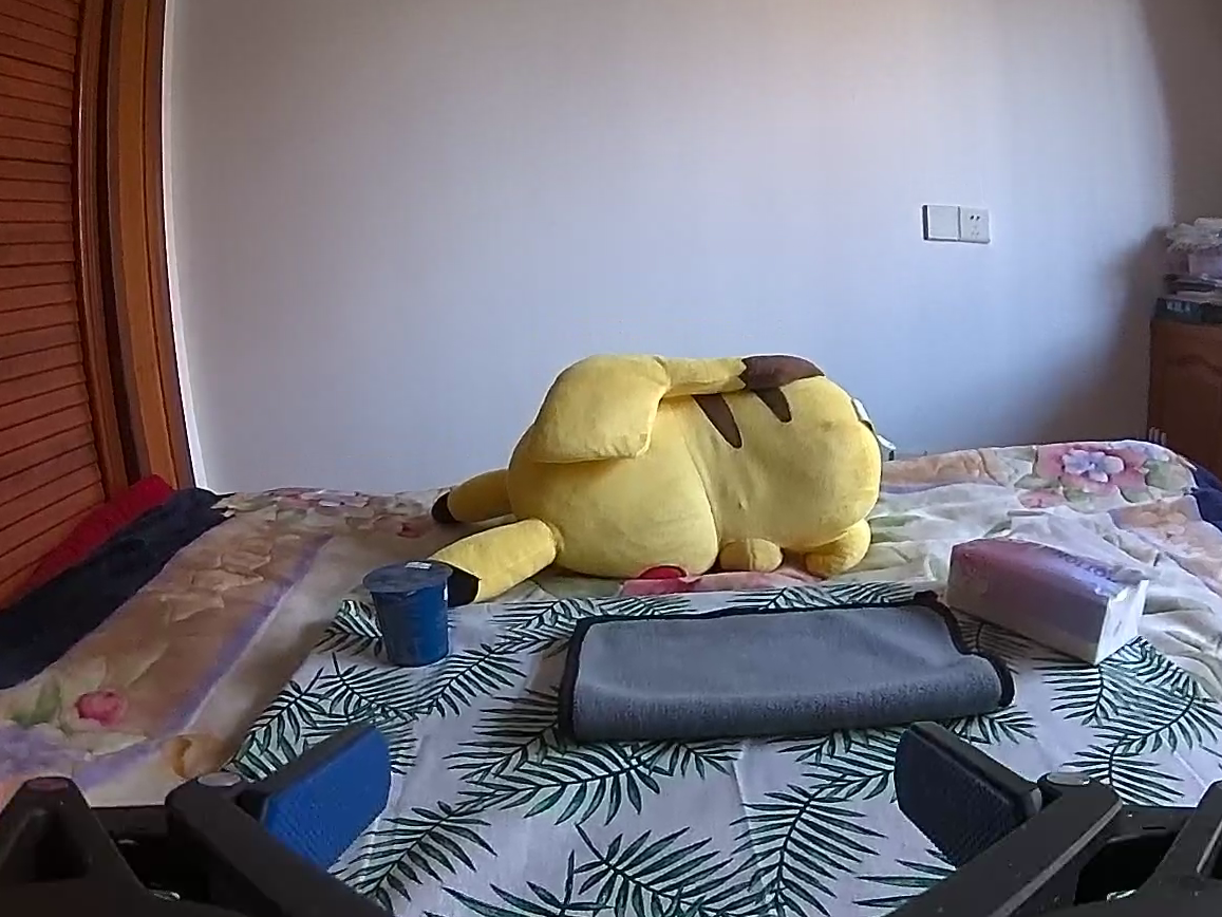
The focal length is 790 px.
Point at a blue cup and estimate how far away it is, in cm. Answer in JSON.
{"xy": [411, 610], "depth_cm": 56.2}
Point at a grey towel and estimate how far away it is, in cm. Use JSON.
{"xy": [776, 675], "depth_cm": 52.8}
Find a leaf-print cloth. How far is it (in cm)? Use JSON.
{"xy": [597, 830], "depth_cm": 39.4}
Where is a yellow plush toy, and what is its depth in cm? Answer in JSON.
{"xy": [694, 481], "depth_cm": 77.4}
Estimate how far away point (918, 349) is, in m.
1.75
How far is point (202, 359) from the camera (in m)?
1.74
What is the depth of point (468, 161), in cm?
160.8
